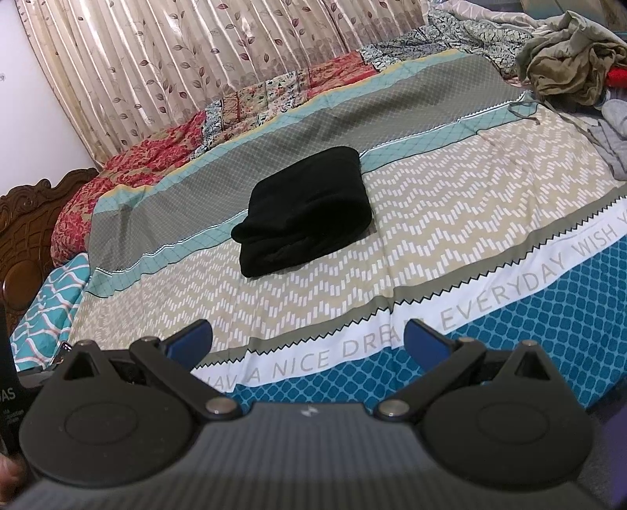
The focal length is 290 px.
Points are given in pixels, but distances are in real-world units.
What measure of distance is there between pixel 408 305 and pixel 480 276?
0.074 m

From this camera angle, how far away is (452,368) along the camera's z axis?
0.068 metres

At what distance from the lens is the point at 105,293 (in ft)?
2.286

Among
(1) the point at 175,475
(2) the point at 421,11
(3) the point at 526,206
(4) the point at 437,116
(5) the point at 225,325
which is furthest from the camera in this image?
(2) the point at 421,11

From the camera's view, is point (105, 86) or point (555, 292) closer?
point (555, 292)

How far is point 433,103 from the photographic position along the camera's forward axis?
574 mm

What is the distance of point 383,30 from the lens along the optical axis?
1.072 meters

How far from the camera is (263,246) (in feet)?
1.276

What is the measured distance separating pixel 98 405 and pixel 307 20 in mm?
1468

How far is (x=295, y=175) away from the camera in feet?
1.529

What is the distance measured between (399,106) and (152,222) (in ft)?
2.354

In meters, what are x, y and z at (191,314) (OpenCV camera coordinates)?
(-0.178, 0.095, 0.415)

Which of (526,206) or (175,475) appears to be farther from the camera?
(526,206)

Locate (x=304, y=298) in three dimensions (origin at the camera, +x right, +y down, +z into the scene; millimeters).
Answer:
(-5, 54, 336)

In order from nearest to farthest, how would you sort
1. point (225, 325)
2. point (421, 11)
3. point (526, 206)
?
point (526, 206)
point (225, 325)
point (421, 11)

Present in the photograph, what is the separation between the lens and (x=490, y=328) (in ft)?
0.648

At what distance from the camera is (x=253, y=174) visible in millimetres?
701

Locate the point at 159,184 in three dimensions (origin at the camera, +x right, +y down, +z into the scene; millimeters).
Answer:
(-471, -212, 828)

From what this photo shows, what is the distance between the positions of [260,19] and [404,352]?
1411mm

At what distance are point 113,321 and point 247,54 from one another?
1210 mm

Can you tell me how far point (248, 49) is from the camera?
1.089 m

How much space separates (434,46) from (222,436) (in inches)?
41.82

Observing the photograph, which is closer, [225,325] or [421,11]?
[225,325]
